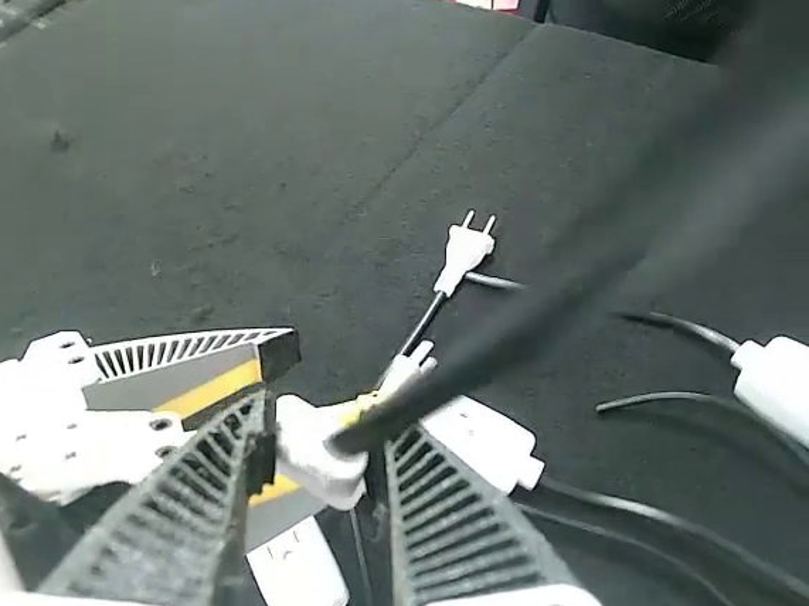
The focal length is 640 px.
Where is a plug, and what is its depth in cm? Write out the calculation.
Location: (471, 245)
Opposite edges: (445, 249), (482, 259)
Apparent span = sqrt((482 - 445)^2 + (259 - 249)^2) = 38 px
True span: about 2.0 cm
Distance = focal length * true span / apparent span = 640 * 2.0 / 38 = 33.7 cm
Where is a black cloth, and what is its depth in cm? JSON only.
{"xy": [216, 152], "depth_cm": 40.2}
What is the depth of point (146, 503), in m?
0.095
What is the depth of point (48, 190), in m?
0.410
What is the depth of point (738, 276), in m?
0.302
